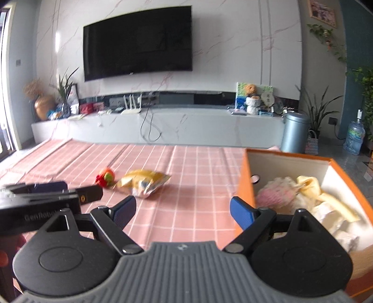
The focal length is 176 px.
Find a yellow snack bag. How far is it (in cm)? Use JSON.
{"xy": [142, 181], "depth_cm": 35.9}
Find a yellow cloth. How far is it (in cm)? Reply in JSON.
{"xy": [312, 186], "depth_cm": 25.3}
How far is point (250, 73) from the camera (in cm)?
149.6
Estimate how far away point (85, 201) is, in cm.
15.2
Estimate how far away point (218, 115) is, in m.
1.488
